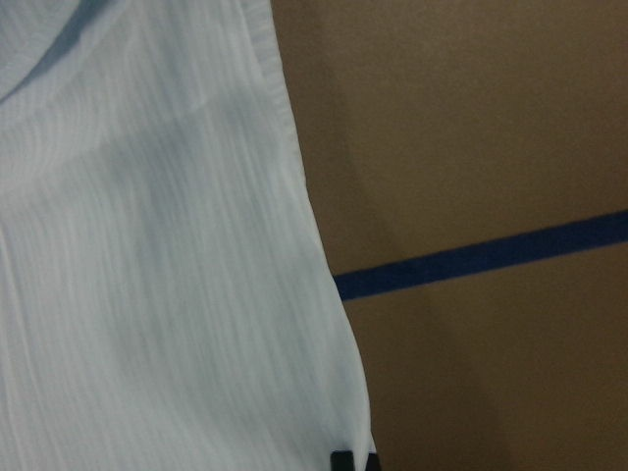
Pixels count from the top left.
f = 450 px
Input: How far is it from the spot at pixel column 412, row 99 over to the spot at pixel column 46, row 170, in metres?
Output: 0.146 metres
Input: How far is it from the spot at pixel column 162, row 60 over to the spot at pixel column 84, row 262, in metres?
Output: 0.084 metres
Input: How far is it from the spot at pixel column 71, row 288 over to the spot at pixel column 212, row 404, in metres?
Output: 0.074 metres
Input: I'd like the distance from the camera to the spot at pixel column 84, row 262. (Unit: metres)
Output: 0.180 metres
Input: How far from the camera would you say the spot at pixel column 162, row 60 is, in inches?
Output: 6.7 inches
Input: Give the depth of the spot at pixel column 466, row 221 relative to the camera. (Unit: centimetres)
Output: 15.4 centimetres
